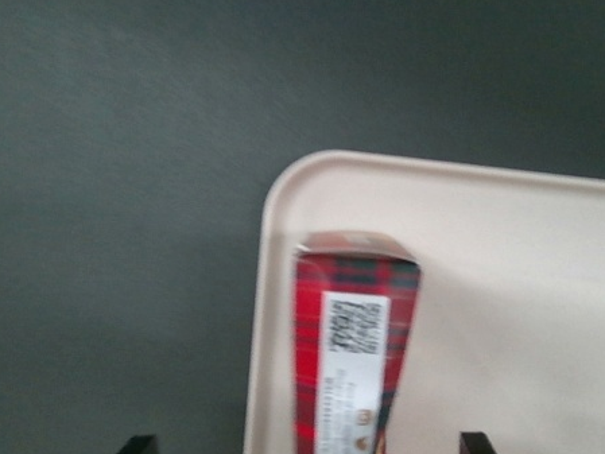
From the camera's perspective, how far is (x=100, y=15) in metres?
0.26

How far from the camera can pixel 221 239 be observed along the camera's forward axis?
0.26m

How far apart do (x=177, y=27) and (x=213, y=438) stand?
20.4 centimetres

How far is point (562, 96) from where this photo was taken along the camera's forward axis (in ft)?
0.81

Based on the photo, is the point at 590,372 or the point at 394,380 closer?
the point at 394,380

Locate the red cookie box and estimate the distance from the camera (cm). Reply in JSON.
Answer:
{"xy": [348, 385], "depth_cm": 15.2}

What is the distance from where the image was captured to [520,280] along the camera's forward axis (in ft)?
0.82

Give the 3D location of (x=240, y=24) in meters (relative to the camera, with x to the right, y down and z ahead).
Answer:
(-0.029, -0.095, 0.258)

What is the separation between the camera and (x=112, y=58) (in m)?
0.26

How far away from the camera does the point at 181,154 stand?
26.2 centimetres

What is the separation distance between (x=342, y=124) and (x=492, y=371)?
0.14 m

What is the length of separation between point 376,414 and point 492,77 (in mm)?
175

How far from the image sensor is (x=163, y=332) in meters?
0.27

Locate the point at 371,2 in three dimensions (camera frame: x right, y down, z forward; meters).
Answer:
(0.033, -0.106, 0.253)

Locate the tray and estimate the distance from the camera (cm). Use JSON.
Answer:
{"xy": [584, 345], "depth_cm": 24.9}

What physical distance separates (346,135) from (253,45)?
6.1 centimetres

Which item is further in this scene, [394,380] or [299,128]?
[299,128]

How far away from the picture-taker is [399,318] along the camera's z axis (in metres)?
0.15
